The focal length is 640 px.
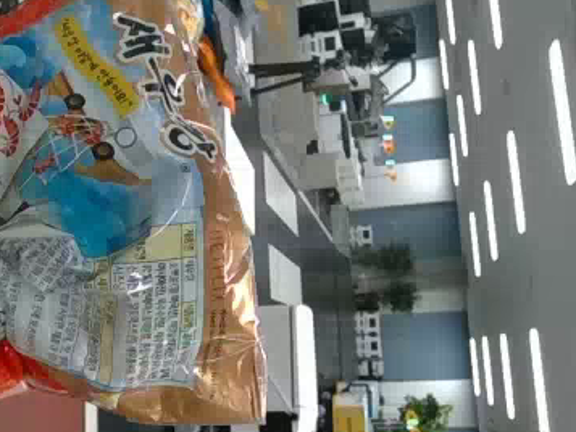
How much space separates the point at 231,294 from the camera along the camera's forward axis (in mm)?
180

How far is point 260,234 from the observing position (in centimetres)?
531.3

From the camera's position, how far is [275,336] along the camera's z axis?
125.94 inches

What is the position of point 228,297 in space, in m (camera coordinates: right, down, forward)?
(-0.017, 0.023, 0.180)

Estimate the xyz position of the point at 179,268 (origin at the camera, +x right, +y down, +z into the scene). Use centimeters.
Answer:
(-3.1, 1.5, 17.7)

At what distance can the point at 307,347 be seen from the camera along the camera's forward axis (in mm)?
3260

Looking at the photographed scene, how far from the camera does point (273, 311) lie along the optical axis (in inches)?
127.80

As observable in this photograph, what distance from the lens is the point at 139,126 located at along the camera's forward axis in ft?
0.58

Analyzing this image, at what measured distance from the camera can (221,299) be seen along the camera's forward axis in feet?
0.59

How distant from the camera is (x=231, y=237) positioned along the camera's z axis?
181 millimetres

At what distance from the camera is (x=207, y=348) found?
17.9cm
